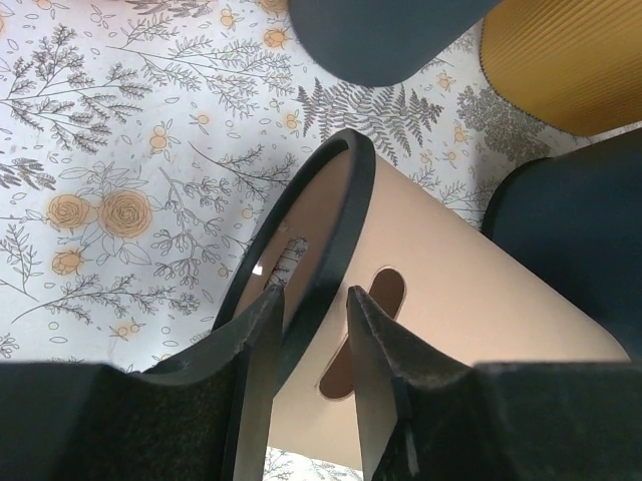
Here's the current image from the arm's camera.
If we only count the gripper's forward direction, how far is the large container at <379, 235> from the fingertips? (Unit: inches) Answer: 1.3
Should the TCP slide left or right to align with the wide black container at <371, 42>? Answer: right
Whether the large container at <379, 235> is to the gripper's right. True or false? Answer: true
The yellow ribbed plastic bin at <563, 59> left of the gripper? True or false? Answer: false
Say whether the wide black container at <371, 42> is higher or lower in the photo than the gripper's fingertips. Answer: higher
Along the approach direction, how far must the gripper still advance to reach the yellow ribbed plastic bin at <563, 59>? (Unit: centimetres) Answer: 27.8
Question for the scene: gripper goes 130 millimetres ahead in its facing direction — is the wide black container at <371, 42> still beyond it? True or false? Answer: true
